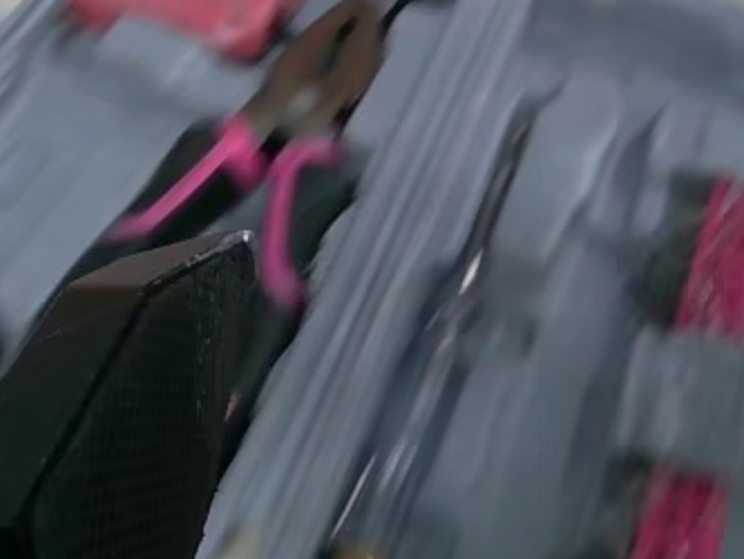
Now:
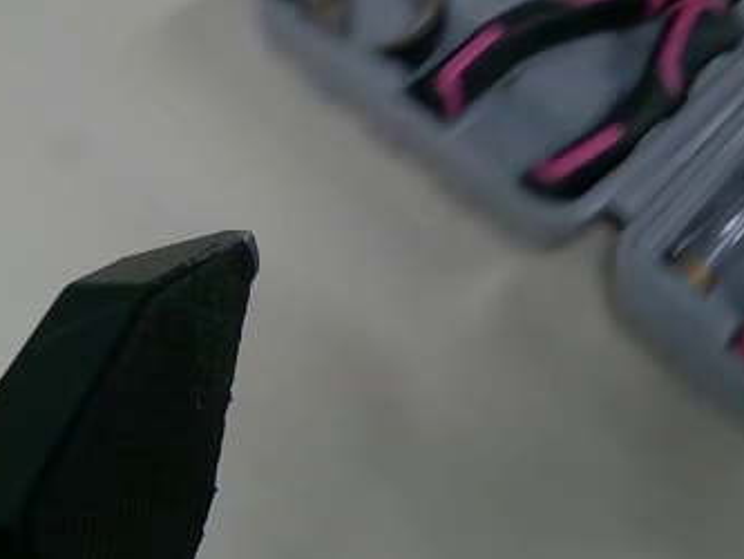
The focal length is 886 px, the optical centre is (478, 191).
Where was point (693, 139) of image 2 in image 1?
[321, 366]
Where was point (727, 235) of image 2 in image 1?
[391, 482]
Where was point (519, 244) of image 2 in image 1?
out of view
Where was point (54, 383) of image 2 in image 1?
on the gripper
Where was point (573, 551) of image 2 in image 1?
out of view
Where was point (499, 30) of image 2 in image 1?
hidden
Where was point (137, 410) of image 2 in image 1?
on the gripper
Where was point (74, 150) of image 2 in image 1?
out of view
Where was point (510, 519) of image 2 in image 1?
out of view
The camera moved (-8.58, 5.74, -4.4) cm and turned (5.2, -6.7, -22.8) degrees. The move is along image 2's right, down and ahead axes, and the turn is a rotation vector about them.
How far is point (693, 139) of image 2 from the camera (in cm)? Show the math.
Same point in image 1: (321, 366)
Lens distortion: small
With the camera's turn undone = (321, 366) rotated by (-5.2, 6.7, 22.8) degrees = (351, 390)
Disparity in x = 351 - 693 = -342 px
Pixels from centre = 351 - 478 = -127 px
Depth = (focal length × move right - pixels from centre × move ahead) / disparity = (886 × (-8.58) - (-127) × (-4.4)) / (-342) = (-7601.88 - 558.8) / (-342) = -8160.68 / (-342) = 23.9 cm
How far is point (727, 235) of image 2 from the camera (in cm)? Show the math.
Same point in image 1: (391, 482)
Lens distortion: small
With the camera's turn undone = (391, 482) rotated by (-5.2, 6.7, 22.8) degrees = (367, 530)
Disparity in x = 367 - 727 = -360 px
Pixels from centre = 367 - 478 = -111 px
Depth = (focal length × move right - pixels from centre × move ahead) / disparity = (886 × (-8.58) - (-111) × (-4.4)) / (-360) = (-7601.88 - 488.4) / (-360) = -8090.28 / (-360) = 22.5 cm
